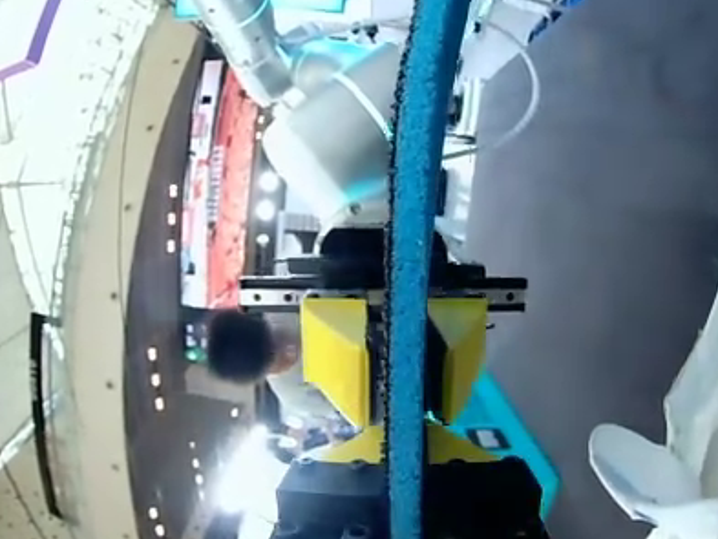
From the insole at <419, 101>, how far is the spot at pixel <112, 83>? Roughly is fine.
Roughly 641 cm.
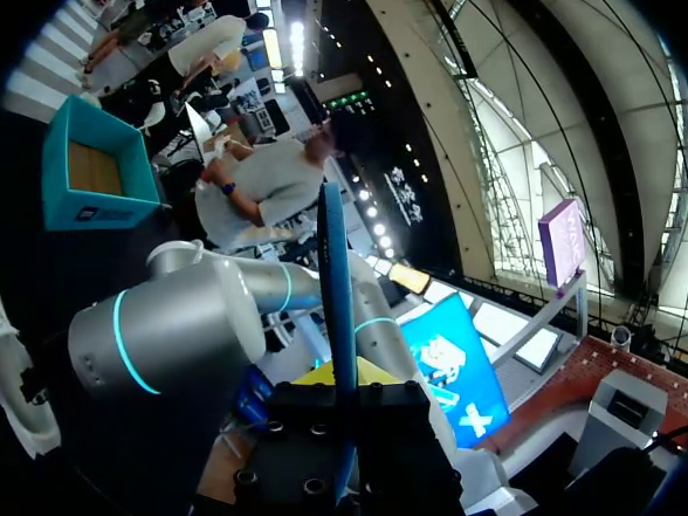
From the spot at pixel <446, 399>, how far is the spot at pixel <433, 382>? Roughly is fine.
Roughly 16 cm.
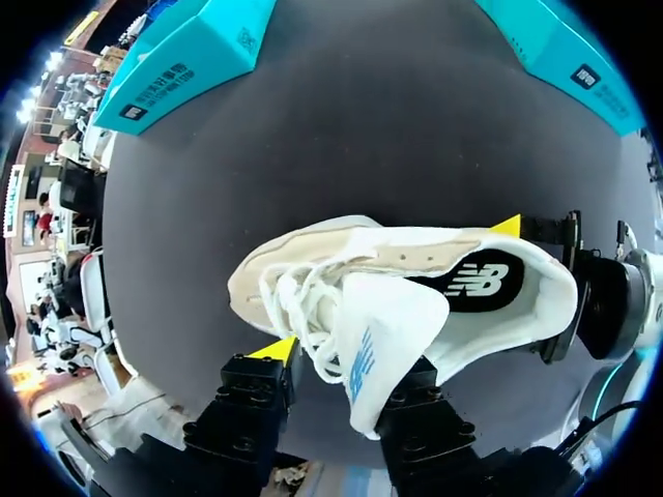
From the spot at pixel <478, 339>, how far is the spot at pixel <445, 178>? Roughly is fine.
Roughly 15 cm.
